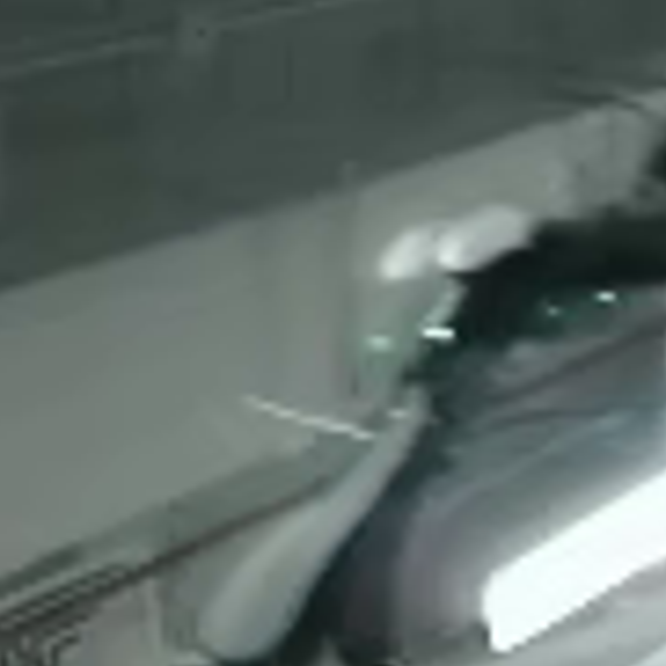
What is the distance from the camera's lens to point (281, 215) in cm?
34.1

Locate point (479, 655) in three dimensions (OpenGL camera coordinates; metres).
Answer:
(0.036, -0.079, -0.427)

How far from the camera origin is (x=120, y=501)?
1.083 feet

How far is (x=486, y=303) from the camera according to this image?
39.4cm

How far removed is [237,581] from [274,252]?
69 mm

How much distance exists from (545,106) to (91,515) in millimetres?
139

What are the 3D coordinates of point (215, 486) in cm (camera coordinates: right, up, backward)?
(-2.3, -3.0, -34.7)

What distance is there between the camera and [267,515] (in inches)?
14.16

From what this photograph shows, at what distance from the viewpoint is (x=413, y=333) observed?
378 millimetres

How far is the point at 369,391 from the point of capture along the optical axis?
0.372 metres

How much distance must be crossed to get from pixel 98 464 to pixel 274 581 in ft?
0.197

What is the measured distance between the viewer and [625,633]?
0.475m

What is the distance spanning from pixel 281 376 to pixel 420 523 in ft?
0.210

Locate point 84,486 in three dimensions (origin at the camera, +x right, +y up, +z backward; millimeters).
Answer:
(-46, -28, -323)

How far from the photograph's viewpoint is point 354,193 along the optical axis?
0.354 m

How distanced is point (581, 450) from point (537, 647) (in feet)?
0.174

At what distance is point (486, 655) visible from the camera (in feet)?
1.407
